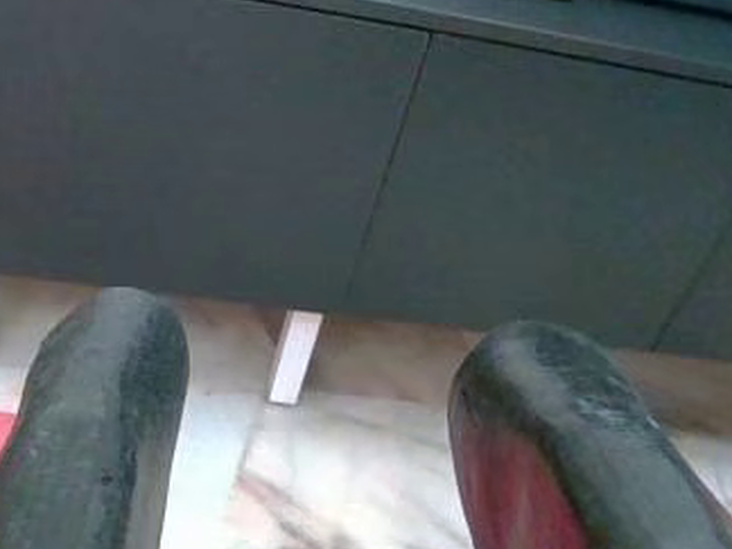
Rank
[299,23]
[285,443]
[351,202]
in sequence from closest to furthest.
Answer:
[299,23] < [351,202] < [285,443]

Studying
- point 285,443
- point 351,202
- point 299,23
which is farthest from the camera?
point 285,443

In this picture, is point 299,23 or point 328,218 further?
point 328,218

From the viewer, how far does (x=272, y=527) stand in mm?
1028

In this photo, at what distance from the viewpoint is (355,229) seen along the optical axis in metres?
0.943

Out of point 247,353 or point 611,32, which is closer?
point 611,32

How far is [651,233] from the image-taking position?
3.291 ft

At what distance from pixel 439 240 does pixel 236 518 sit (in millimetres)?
384

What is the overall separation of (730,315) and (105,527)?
1116mm

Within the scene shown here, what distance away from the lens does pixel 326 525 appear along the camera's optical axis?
105.0 cm

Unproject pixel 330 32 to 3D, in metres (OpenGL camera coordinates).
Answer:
(-0.032, 0.212, -0.824)

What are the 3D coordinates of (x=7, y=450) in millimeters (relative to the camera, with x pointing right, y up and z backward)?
(-27, -13, -68)

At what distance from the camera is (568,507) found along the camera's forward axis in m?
0.071

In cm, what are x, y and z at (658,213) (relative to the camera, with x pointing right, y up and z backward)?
(29.5, 6.2, -98.8)

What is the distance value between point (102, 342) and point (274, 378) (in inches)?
43.04

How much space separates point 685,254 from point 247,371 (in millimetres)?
551

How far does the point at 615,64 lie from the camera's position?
882mm

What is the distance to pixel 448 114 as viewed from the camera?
0.885 m

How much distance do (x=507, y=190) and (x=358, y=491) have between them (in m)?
0.405

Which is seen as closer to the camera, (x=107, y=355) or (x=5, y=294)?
(x=107, y=355)

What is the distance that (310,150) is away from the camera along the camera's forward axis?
34.80 inches

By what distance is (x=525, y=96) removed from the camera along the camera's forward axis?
88.6 cm

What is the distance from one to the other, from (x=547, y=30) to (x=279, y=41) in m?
0.243
